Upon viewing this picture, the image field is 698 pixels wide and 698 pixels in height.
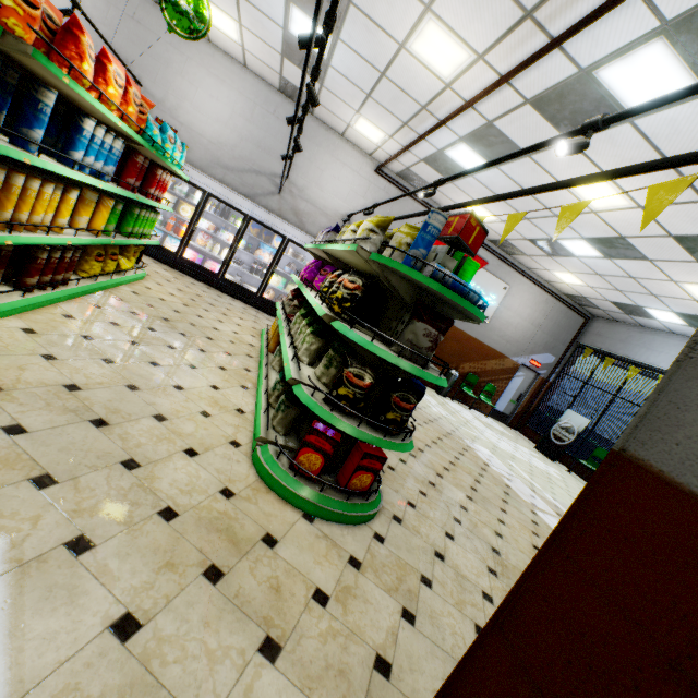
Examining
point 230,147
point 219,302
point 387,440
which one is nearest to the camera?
point 387,440

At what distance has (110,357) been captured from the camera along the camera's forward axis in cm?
322

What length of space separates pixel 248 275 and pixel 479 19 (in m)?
7.10

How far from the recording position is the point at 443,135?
6.68m

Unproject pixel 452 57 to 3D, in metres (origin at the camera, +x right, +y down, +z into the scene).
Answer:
(1.40, -3.97, 4.75)

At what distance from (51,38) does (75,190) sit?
1.08m

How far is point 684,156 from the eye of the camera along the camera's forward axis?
1.69 metres

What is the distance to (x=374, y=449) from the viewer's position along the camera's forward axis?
288 cm

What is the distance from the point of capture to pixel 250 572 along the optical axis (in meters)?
1.91

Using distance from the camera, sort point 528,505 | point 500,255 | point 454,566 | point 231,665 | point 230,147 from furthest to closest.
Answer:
point 500,255 → point 230,147 → point 528,505 → point 454,566 → point 231,665

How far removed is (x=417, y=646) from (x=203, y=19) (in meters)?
5.86

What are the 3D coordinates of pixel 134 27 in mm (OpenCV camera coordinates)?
(-4740, -7104, 7719)

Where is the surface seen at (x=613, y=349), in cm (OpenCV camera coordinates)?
(869, 2, 1147)

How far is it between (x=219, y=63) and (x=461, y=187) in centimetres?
641

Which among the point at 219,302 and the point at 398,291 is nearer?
the point at 398,291

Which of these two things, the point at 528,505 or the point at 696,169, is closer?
the point at 696,169

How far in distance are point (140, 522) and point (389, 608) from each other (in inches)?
61.4

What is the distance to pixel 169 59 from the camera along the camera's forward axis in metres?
8.00

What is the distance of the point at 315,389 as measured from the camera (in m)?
2.68

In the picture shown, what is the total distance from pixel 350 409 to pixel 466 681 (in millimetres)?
1642

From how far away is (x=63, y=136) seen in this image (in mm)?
3031

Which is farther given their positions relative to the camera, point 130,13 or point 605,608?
point 130,13

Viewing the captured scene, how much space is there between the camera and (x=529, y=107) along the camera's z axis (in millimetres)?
4879
